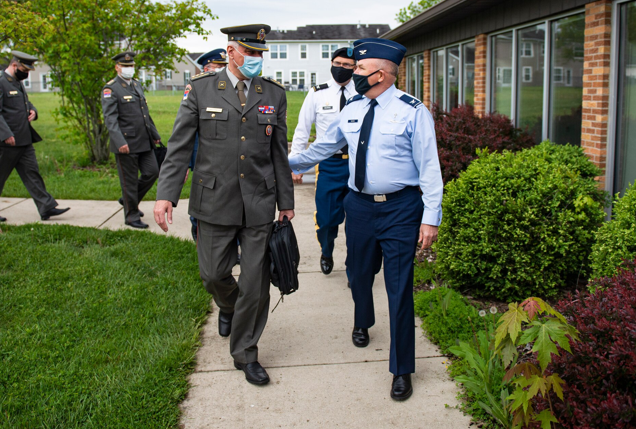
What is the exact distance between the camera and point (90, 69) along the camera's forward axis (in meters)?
10.7

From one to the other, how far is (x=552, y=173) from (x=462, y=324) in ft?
5.34

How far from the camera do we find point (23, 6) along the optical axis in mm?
6373

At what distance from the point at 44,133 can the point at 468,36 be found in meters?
14.1

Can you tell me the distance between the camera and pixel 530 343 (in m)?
4.13

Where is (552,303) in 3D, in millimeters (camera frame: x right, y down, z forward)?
(1957, 741, 4973)

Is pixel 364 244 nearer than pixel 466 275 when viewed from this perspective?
Yes

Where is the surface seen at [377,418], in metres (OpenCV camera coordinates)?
(0.34, 1.15, 3.36)

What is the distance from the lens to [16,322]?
14.5 ft

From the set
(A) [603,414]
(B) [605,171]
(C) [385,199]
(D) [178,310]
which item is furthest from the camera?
(B) [605,171]

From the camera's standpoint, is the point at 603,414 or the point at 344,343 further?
the point at 344,343

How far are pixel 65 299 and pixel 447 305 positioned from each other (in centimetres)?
306

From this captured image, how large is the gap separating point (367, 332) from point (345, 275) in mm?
1610

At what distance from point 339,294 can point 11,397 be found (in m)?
2.79

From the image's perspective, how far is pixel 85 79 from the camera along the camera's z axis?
10834mm

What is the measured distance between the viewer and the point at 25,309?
4647 mm

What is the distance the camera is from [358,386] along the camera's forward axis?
371cm

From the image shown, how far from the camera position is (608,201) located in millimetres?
5713

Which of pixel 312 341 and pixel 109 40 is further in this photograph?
pixel 109 40

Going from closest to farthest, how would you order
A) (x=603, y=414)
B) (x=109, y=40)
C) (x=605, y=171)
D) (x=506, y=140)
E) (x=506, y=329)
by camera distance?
(x=603, y=414) < (x=506, y=329) < (x=605, y=171) < (x=506, y=140) < (x=109, y=40)

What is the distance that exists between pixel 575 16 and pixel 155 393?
6.34 meters

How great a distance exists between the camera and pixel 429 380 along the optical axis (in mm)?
3772

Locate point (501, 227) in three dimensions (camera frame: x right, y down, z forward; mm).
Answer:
(1467, 100, 4751)
